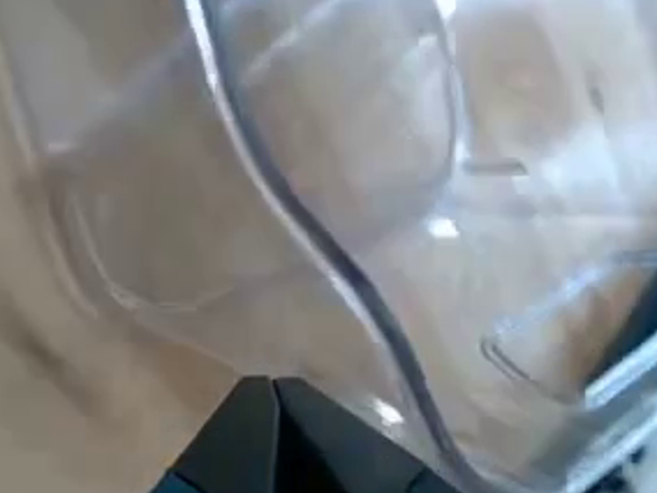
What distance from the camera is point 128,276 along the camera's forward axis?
18.3 centimetres

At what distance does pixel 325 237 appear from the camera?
228mm

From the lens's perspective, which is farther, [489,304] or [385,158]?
[489,304]

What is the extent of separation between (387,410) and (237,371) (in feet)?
0.207

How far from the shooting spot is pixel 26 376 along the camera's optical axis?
165mm

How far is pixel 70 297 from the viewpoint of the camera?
17.2cm

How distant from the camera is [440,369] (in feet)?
0.870

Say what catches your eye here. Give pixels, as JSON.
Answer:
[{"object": "empty clear bin", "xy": [385, 209]}]

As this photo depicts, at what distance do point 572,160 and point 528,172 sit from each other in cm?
2.9

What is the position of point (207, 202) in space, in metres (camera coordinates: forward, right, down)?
(0.199, -0.033, -0.012)

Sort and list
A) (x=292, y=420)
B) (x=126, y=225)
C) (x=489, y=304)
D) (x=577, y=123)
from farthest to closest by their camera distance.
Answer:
(x=577, y=123)
(x=489, y=304)
(x=126, y=225)
(x=292, y=420)

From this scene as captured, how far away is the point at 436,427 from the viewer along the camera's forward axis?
26.5cm

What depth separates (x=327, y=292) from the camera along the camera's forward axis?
9.02 inches

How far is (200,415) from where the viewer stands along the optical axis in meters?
0.198

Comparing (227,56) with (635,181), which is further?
(635,181)

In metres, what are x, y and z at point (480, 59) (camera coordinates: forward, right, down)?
(0.276, 0.051, -0.065)

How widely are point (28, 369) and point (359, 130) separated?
0.406ft

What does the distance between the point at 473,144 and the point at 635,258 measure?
0.119m
